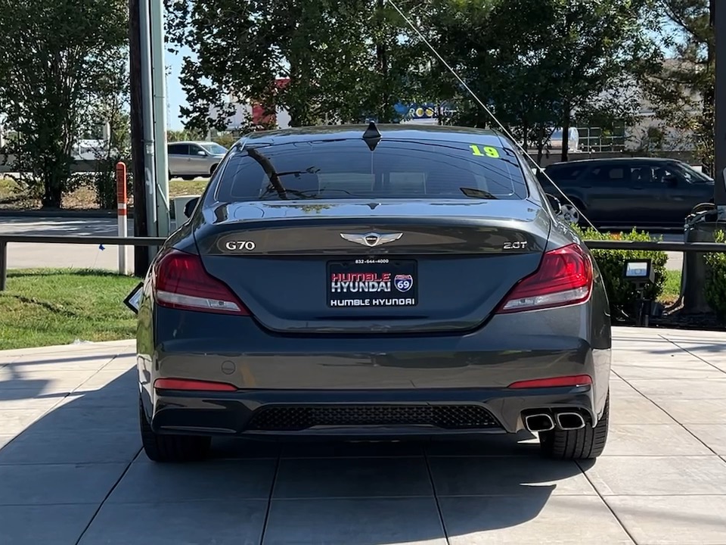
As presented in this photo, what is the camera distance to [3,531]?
13.5 ft

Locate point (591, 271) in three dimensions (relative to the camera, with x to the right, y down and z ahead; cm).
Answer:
(95, 0, 428)

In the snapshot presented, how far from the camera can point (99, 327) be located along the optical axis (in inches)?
352

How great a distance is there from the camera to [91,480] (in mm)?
4731

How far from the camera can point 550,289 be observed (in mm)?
4038

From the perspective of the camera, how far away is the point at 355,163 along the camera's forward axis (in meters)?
4.91

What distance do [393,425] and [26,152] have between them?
2528cm

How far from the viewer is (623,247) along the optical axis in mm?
8647

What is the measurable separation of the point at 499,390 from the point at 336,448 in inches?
58.2

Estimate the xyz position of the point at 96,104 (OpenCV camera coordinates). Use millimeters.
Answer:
(-7088, -4476, 27687)

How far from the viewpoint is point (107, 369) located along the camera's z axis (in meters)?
7.21

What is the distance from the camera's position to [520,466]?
4842 millimetres

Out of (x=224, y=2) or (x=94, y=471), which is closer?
(x=94, y=471)

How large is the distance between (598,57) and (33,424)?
21.9m

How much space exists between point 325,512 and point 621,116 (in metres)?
23.7

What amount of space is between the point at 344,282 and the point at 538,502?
1.27m

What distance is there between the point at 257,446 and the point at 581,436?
1639 millimetres

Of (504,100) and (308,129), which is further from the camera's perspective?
(504,100)

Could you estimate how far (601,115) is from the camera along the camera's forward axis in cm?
2626

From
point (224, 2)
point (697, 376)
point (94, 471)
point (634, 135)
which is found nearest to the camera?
point (94, 471)

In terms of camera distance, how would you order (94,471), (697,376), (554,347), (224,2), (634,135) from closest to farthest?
(554,347), (94,471), (697,376), (224,2), (634,135)

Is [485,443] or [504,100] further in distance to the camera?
[504,100]

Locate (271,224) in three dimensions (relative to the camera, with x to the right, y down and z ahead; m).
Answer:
(-0.36, -0.19, 4.04)
